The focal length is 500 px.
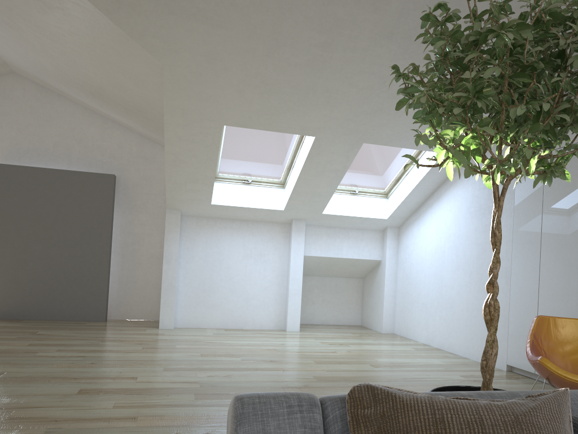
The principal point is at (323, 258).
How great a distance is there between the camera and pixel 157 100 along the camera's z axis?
228 inches

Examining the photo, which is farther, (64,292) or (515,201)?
(64,292)

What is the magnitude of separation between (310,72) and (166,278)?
12.5ft

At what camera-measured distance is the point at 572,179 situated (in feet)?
15.0

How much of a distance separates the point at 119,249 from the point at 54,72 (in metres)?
2.69

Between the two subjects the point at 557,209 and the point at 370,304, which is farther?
the point at 370,304

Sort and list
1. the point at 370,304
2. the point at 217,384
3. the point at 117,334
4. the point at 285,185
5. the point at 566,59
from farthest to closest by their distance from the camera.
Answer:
the point at 370,304 → the point at 285,185 → the point at 117,334 → the point at 217,384 → the point at 566,59

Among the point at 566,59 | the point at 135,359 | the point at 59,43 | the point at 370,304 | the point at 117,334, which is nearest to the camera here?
the point at 566,59

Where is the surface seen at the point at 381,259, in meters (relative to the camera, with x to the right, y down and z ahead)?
(0.96, 0.01, 8.23)

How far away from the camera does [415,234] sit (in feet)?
24.8

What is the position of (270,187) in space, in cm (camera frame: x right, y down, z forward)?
(-78, -104, 734)

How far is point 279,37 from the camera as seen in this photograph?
437 centimetres

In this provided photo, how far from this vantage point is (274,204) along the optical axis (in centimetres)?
736

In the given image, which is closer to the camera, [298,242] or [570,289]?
[570,289]

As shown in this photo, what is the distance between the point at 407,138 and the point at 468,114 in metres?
4.46

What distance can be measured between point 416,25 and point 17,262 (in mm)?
6365

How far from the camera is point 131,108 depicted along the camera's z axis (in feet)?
21.9

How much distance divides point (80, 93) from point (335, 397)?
7296 millimetres

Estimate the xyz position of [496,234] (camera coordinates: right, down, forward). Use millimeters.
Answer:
(615, -85, 1784)

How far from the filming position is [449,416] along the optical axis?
107cm

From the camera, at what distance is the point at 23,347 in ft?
17.1

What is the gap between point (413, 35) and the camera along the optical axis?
4.42m

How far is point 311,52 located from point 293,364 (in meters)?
2.99
